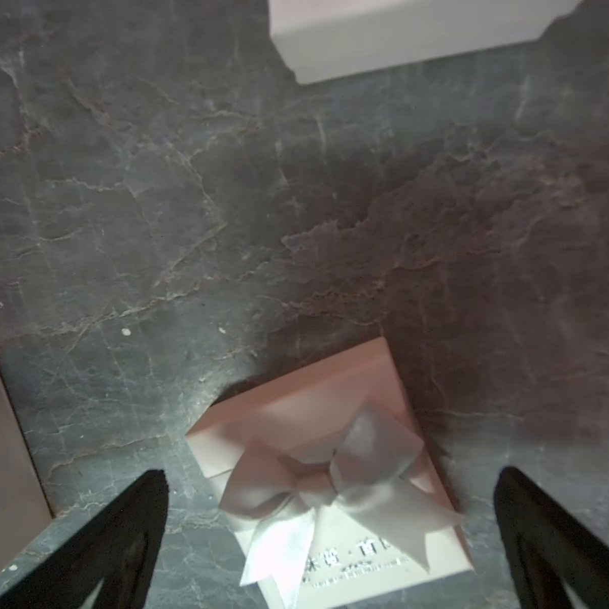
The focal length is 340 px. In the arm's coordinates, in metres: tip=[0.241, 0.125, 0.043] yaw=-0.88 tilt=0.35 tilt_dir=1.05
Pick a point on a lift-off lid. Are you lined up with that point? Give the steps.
Lift-off lid: pixel (308, 400)
Going straight down, the gripper lands at: (332, 467)
Offset right in the image ≈ -0.008 m
Offset up in the image ≈ 0.018 m
Image right, in the arm's axes = (cos(yaw), sin(yaw)) = (cos(-0.88), sin(-0.88)) = (0.637, -0.771)
Image up, in the arm's axes = (-sin(yaw), cos(yaw)) = (0.771, 0.637)
Move = offset right * image right + offset up * image up = -0.008 * (0.637, -0.771) + 0.018 * (0.771, 0.637) = (0.009, 0.018) m
Goal = tip + move = (0.241, 0.125) + (0.009, 0.018) = (0.250, 0.143) m
Distance to move = sqrt(0.009^2 + 0.018^2) = 0.02012 m
Lined up (within 0.02 m)? 0.02012 >= 0.02, so no
